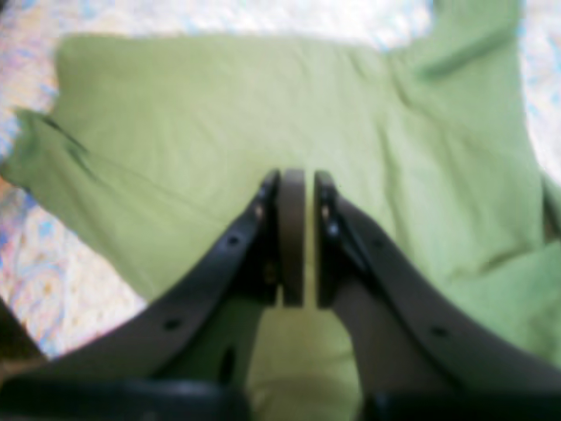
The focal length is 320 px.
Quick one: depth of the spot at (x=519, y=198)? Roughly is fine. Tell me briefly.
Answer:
Looks like 8 inches.
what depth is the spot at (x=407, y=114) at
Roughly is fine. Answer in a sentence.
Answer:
I'd say 10 inches.
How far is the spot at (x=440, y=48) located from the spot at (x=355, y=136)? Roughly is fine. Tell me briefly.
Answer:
Best guess: 4 inches.
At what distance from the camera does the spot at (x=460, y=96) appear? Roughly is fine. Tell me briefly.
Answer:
Looks like 10 inches.
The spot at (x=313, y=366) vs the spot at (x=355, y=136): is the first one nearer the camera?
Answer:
Yes.
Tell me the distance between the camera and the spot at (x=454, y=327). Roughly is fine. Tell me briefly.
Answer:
Around 2 inches.
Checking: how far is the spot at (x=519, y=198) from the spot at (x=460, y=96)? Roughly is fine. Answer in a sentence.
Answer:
They're about 4 inches apart.
